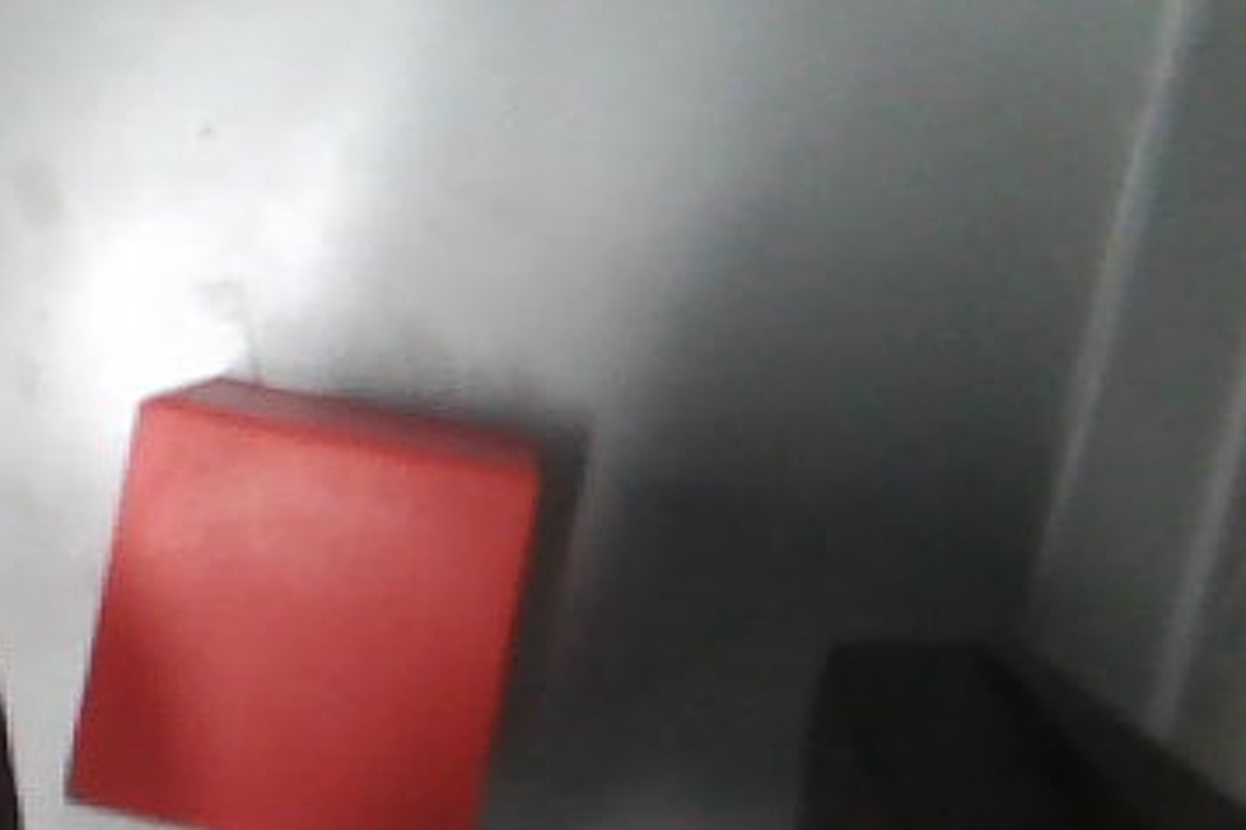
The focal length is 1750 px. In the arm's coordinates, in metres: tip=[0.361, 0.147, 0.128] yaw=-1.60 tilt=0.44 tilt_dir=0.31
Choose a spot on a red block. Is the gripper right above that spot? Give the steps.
Red block: at (320, 558)
Going straight down, the gripper lands at: (427, 676)
Error right in the picture ≈ -0.009 m
Error up in the picture ≈ 0.009 m
Picture right, in the arm's axes = (cos(yaw), sin(yaw)) = (cos(-1.60), sin(-1.60)) = (-0.029, -1.000)
Picture up, in the arm's axes = (-sin(yaw), cos(yaw)) = (1.000, -0.029)
Move = error right · picture right + error up · picture up = -0.009 · (-0.029, -1.000) + 0.009 · (1.000, -0.029) = (0.009, 0.009) m
New position = tip + move = (0.361, 0.147) + (0.009, 0.009) = (0.370, 0.156) m
Distance to move = √(0.009² + 0.009²) = 0.013 m
Lined up (within 0.02 m)? 0.013 < 0.02, so yes
